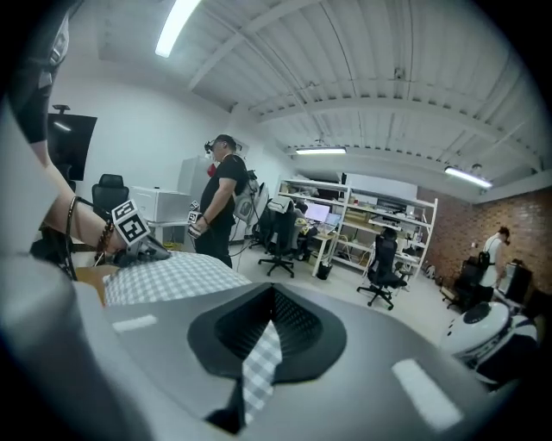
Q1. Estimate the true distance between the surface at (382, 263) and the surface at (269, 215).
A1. 1993mm

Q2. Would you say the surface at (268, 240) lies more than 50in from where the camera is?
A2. Yes

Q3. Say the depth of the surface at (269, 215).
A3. 2190mm

